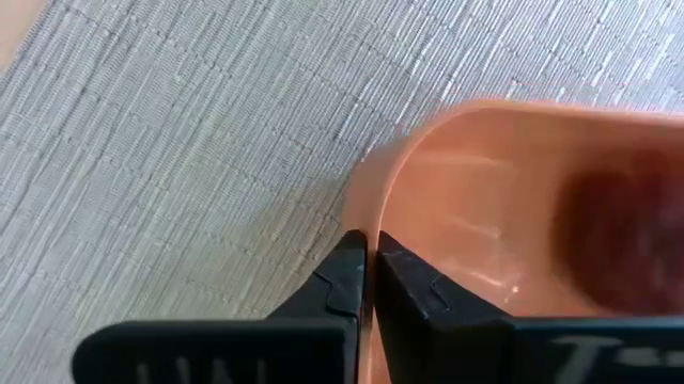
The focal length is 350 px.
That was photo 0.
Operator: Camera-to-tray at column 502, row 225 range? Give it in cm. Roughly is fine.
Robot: Roughly 18cm
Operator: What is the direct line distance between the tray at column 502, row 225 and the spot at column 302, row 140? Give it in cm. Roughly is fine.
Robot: Roughly 11cm
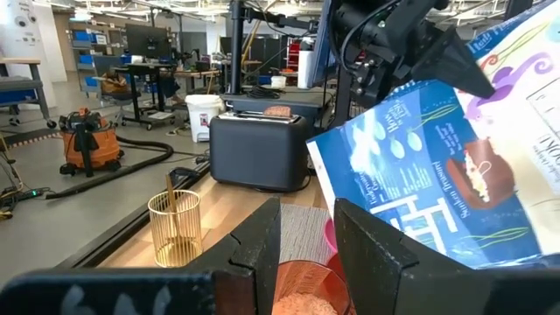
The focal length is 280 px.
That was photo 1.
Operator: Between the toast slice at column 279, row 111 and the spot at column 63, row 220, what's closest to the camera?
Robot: The toast slice at column 279, row 111
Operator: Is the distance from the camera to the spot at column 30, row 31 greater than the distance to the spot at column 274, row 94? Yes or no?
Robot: Yes
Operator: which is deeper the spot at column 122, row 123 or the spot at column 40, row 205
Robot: The spot at column 122, row 123
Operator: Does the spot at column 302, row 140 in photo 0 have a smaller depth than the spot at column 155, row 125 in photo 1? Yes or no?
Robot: Yes
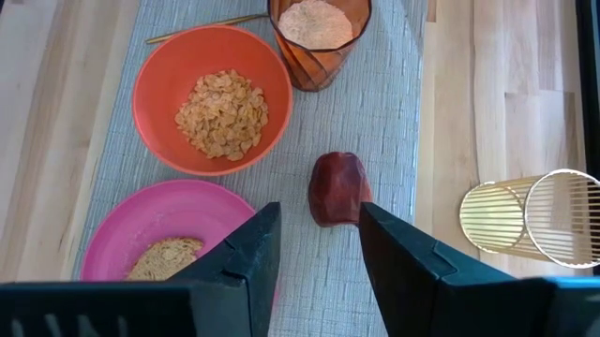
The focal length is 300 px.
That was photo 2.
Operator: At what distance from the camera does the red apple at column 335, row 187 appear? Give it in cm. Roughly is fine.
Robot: Roughly 29cm
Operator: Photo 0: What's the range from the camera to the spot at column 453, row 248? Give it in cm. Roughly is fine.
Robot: Roughly 17cm
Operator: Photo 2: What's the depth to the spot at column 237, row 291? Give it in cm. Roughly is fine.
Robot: Roughly 5cm
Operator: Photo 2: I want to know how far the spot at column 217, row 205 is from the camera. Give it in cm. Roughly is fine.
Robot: Roughly 33cm
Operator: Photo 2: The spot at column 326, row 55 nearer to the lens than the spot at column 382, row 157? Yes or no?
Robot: Yes
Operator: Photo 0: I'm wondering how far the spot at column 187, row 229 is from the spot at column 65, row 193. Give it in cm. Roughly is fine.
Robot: Roughly 5cm
